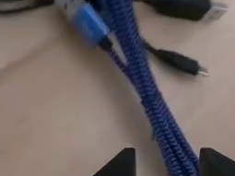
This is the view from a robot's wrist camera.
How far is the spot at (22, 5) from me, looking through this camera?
153 millimeters.
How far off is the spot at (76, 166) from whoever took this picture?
147 millimeters.
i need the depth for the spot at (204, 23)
188 millimeters.
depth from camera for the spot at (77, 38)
160 millimeters.
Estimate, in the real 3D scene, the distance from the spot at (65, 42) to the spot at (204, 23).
88 millimeters.
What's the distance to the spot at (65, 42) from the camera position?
158 millimeters.
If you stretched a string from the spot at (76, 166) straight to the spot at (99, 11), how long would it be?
77 millimeters.
